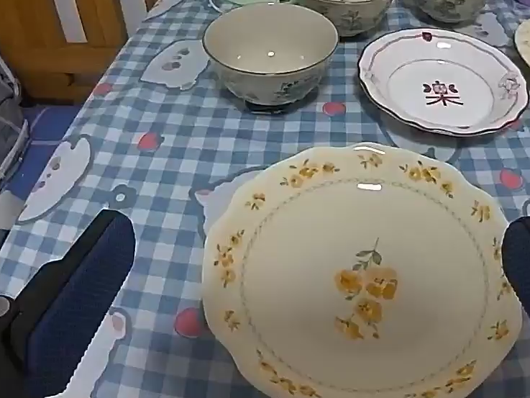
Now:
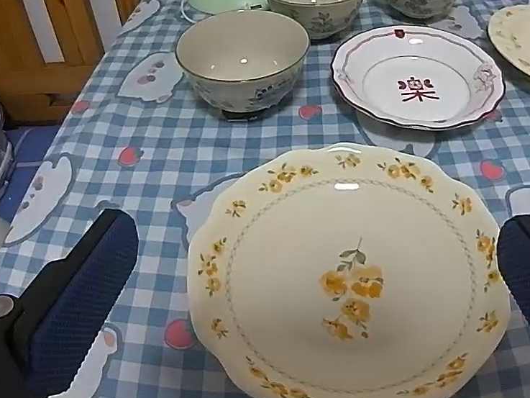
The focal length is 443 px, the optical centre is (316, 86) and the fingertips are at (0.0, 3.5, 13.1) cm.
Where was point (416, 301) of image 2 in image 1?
[429, 305]
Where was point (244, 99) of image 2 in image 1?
[270, 92]
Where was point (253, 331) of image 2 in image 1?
[264, 324]
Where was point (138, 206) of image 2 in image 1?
[155, 193]
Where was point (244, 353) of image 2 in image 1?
[254, 345]
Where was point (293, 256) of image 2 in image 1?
[310, 252]
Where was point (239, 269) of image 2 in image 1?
[254, 261]
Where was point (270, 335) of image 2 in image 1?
[281, 329]
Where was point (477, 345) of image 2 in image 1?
[487, 353]
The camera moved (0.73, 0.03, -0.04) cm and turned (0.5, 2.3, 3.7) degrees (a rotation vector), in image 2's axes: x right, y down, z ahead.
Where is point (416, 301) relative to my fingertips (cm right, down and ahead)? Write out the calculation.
In image 1: (429, 305)
Lens distortion: too large to triangulate
Estimated depth ≈ 26.8 cm
Right of the camera ≈ 6.7 cm
Down from the camera ≈ 14.4 cm
Offset = (right, down, depth) − fingertips = (6.7, 14.4, 26.8) − (0.0, 3.5, 13.1) = (6.7, 10.9, 13.7) cm
Between the fingers? no
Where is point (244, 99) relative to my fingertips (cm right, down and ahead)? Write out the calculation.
In image 1: (270, 92)
Lens distortion: small
Corrected for the turn = (270, 92) rotated by (-0.5, -2.3, -3.7) degrees = (253, 99)
Parallax in x = 253 − 244 = 9 px, too small to triangulate
Estimated depth ≈ 38.2 cm
Right of the camera = (x − centre x) × depth / focal length = (244 − 316) × 38.2 / 443 = -6.2 cm
Down from the camera = (y − centre y) × depth / focal length = (99 − 86) × 38.2 / 443 = 1.1 cm
Offset = (right, down, depth) − fingertips = (-6.2, 1.1, 38.2) − (0.0, 3.5, 13.1) = (-6.2, -2.4, 25.1) cm
Between the fingers? no
